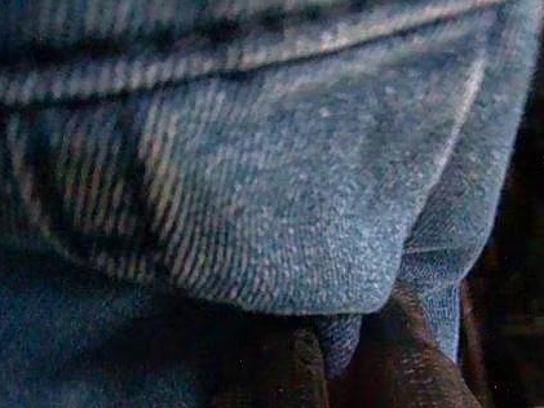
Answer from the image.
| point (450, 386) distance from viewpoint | 6.1 cm |
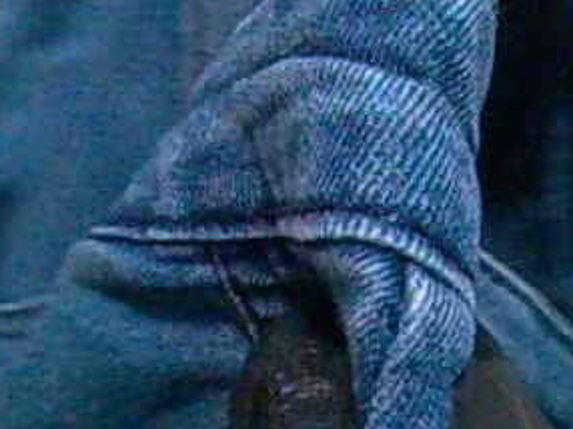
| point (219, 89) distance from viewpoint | 9.6 cm |
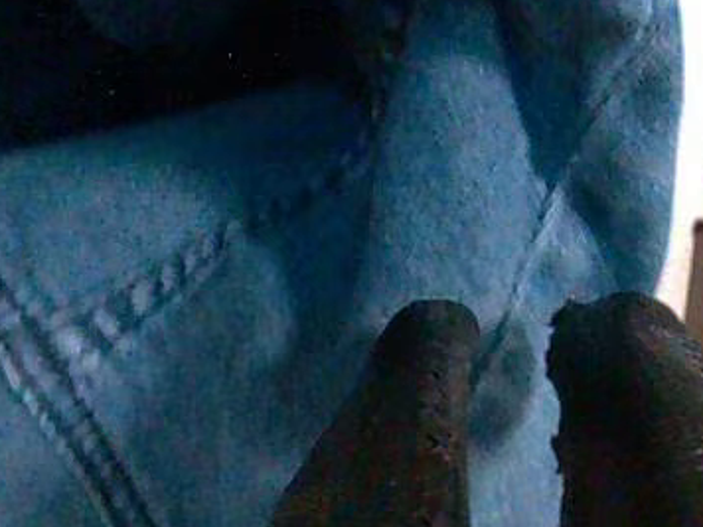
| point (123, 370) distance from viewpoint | 12.7 cm |
